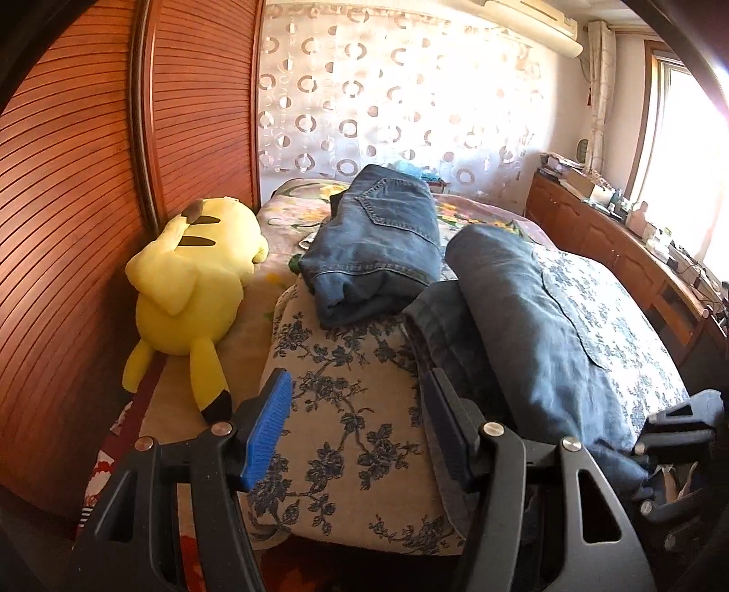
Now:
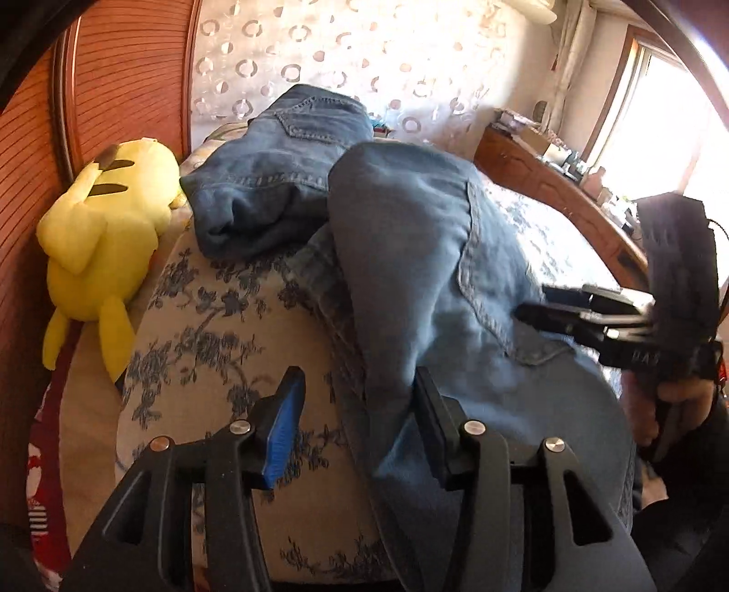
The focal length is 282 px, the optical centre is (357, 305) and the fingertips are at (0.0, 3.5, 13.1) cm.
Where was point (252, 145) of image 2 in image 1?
[349, 235]
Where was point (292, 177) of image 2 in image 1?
[384, 266]
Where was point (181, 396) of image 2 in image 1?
[306, 419]
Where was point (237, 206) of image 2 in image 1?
[346, 287]
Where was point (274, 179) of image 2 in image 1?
[370, 266]
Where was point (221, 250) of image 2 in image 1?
[332, 318]
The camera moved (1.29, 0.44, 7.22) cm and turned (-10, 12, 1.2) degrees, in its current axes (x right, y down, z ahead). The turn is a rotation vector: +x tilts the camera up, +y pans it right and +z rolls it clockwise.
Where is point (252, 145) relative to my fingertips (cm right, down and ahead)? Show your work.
In image 1: (349, 235)
Lens distortion: too large to triangulate
Depth by eye ~ 16.4 cm
Right of the camera ~ -7.4 cm
Down from the camera ~ -11.2 cm
From the fingertips = (right, down, depth) - fingertips = (-7.4, -11.2, 16.4) - (0.0, 3.5, 13.1) = (-7.4, -14.7, 3.3) cm
Between the fingers? no
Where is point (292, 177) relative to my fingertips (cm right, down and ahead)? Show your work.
In image 1: (384, 266)
Lens distortion: too large to triangulate
Depth by eye ~ 15.9 cm
Right of the camera ~ -4.1 cm
Down from the camera ~ -7.9 cm
From the fingertips = (right, down, depth) - fingertips = (-4.1, -7.9, 15.9) - (0.0, 3.5, 13.1) = (-4.1, -11.4, 2.8) cm
Between the fingers? no
